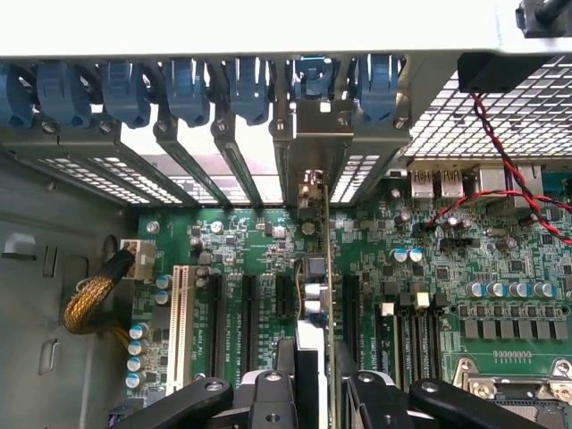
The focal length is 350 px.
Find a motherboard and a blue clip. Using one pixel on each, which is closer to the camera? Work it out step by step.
Motherboard: pixel (461, 303), depth ~ 21.2 cm
Blue clip: pixel (126, 96), depth ~ 11.0 cm
Comparison: 11.0 < 21.2
Closer: blue clip
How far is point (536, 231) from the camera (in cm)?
21.9
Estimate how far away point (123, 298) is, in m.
0.216
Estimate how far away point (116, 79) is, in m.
0.108
